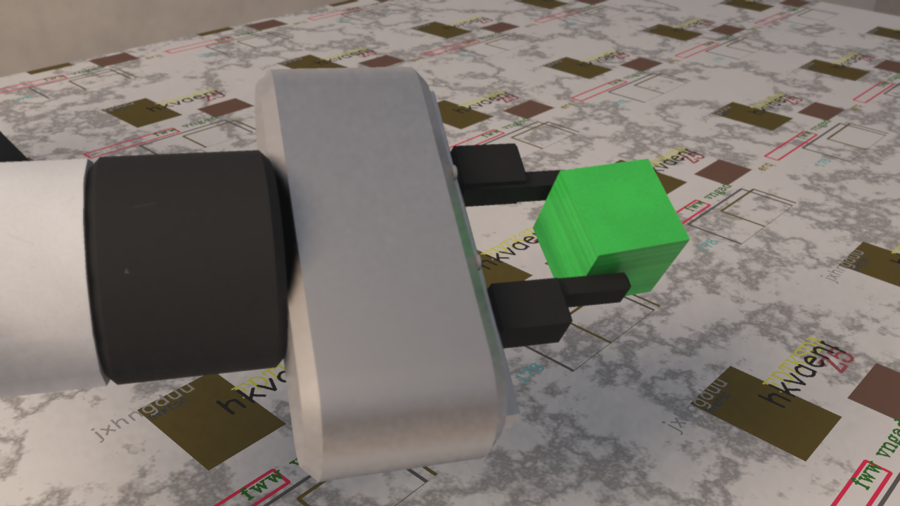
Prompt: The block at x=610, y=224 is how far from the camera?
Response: 28 centimeters

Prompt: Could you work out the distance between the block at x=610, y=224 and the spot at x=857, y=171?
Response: 51 centimeters

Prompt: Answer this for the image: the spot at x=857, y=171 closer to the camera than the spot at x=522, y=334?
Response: no

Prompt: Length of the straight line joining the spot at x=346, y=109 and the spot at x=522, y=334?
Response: 9 centimeters

